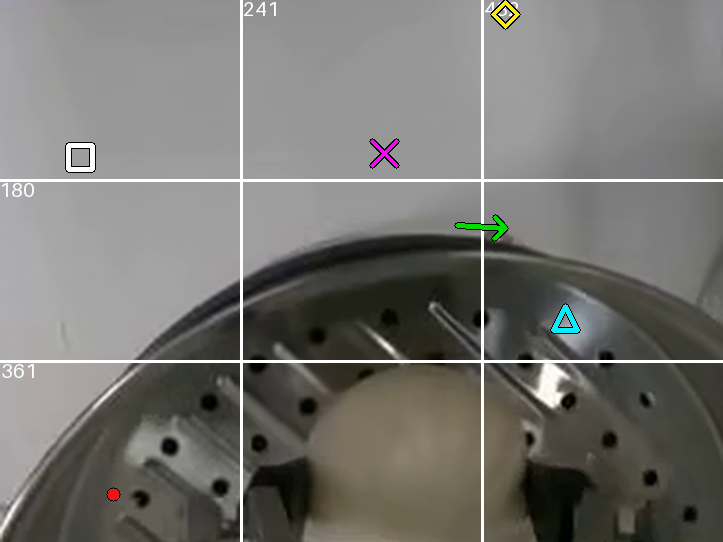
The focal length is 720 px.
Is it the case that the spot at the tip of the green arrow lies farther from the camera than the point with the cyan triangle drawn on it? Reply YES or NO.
YES
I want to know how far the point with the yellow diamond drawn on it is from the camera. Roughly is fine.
Approximately 42 cm
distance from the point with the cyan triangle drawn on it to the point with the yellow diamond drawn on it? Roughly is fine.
Approximately 22 cm
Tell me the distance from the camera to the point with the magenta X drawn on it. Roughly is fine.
Approximately 41 cm
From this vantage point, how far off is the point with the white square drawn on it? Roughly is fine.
Approximately 40 cm
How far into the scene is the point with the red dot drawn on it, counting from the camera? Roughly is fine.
Approximately 26 cm
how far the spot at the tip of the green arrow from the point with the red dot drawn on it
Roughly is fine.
Approximately 26 cm
